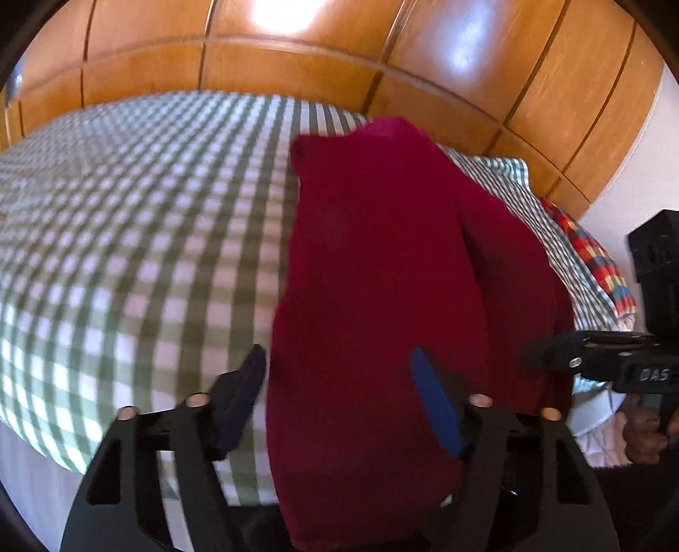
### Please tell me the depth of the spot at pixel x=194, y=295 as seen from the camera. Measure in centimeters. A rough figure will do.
About 15 cm from the camera.

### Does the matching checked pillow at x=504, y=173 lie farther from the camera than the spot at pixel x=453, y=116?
yes

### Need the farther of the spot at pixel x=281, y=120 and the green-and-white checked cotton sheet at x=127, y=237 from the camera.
Looks like the spot at pixel x=281, y=120.

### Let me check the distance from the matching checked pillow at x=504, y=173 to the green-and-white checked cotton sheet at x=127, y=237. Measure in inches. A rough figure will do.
I get 34 in.

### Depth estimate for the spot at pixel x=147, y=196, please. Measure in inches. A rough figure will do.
Approximately 7 in.

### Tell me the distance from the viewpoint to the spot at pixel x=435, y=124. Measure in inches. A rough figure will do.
Looks like 22 in.

